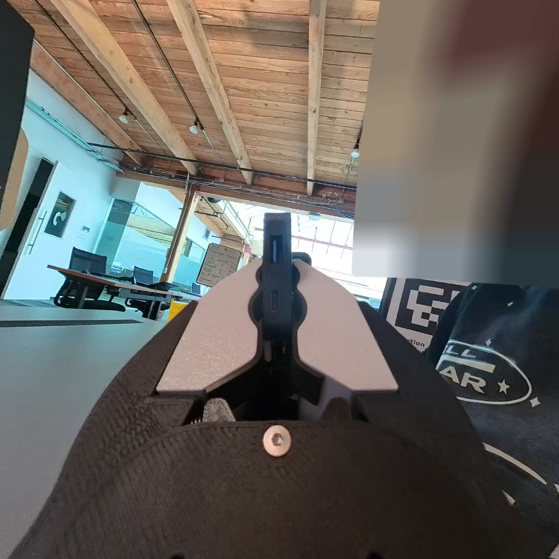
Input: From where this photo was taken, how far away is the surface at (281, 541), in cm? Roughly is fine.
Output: It's 4 cm away.
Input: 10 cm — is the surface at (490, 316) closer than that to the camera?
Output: Nope
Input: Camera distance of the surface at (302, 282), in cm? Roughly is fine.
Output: Roughly 10 cm from the viewpoint.
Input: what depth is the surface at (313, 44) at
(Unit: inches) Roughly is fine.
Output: It's about 81 in away.
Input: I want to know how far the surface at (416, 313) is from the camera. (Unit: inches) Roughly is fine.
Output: Roughly 25 in from the viewpoint.
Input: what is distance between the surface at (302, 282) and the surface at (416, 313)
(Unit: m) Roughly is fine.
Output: Roughly 0.65 m.
